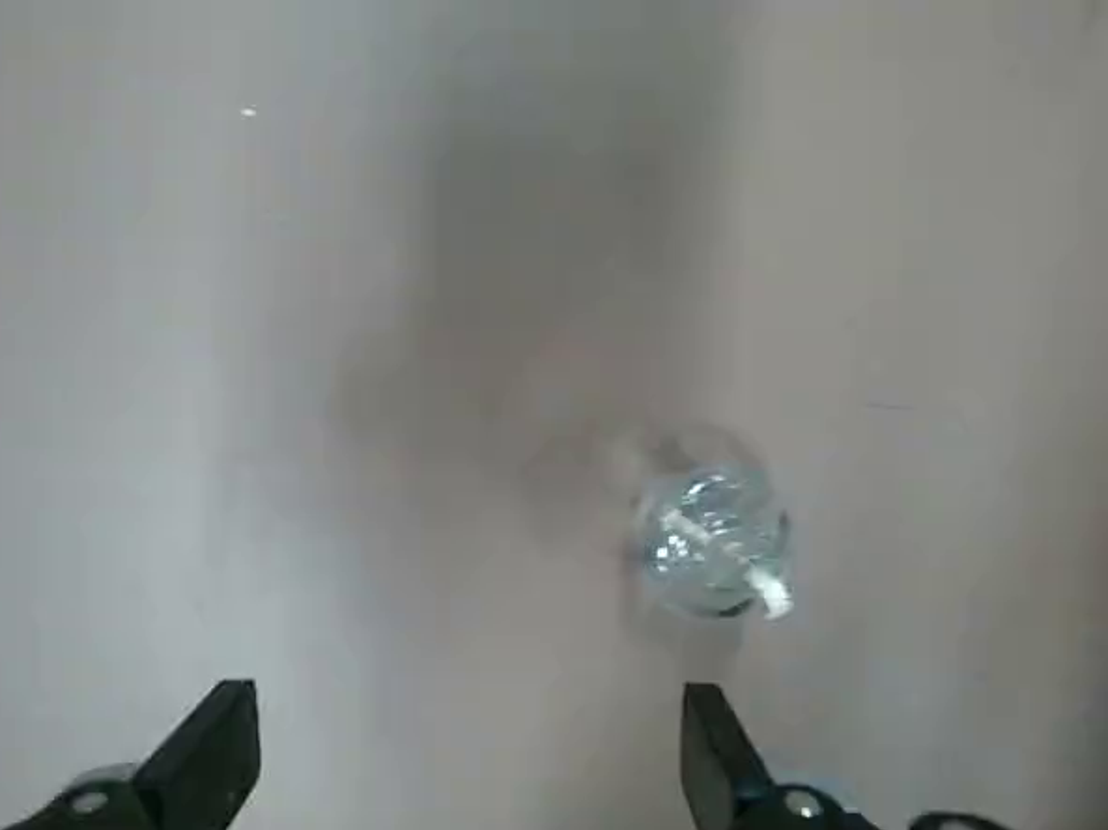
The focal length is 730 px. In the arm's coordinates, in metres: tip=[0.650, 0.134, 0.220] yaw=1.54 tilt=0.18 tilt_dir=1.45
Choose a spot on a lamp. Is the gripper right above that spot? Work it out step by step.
Lamp: pixel (714, 541)
Spot straight below the gripper: (429, 498)
Error right in the image ≈ 0.146 m
Error up in the image ≈ -0.025 m
Image right, in the arm's axes = (cos(yaw), sin(yaw)) = (cos(1.54), sin(1.54)) = (0.031, 1.000)
Image up, in the arm's axes = (-sin(yaw), cos(yaw)) = (-1.000, 0.031)
Move = error right * image right + error up * image up = 0.146 * (0.031, 1.000) + (-0.025) * (-1.000, 0.031) = (0.030, 0.145) m
New position = tip + move = (0.650, 0.134) + (0.030, 0.145) = (0.680, 0.279) m
Distance to move = sqrt(0.030^2 + 0.145^2) = 0.148 m
Lined up (within 0.02 m)? 0.148 >= 0.02, so no
